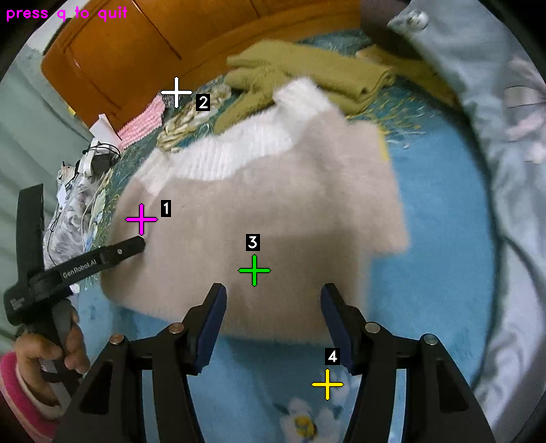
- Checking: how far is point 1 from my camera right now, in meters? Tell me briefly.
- Roughly 0.194 m from the viewpoint.
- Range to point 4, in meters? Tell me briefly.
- Estimated at 0.102 m.
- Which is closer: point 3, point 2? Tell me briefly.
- point 3
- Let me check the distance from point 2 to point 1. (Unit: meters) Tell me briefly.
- Roughly 0.539 m.
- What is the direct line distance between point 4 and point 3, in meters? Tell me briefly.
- I'd say 0.089 m.
